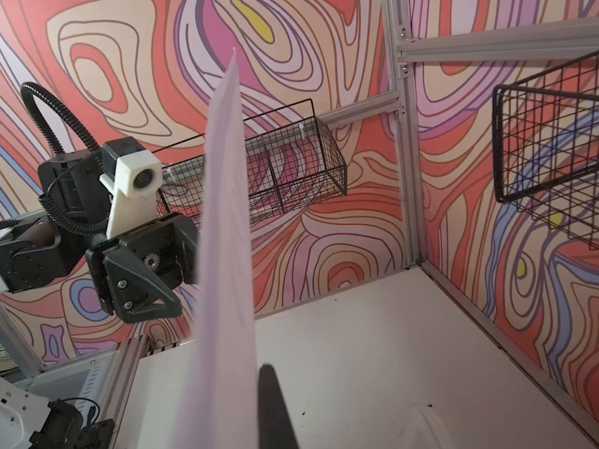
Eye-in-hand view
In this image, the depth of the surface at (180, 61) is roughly 56.1 cm.
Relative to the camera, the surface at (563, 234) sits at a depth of 47.1 cm.
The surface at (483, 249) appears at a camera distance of 63.2 cm.
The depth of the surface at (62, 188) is 27.2 cm.
